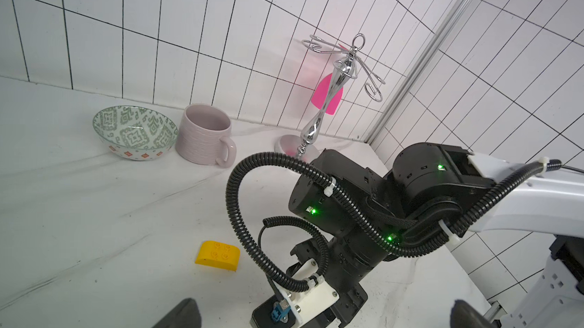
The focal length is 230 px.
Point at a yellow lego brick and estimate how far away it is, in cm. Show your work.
Location: (219, 254)
Edges: (199, 251), (238, 259)
Apparent size = √((238 − 199)² + (259 − 251)²) = 40 px
Physical size ≈ 6.1 cm
Depth = focal length × physical size / apparent size = 230 × 6.1 / 40 = 35.1 cm
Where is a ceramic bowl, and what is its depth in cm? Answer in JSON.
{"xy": [137, 132], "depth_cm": 45.4}
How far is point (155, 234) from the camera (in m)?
0.366
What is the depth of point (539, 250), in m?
0.644
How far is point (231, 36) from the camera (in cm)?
56.3
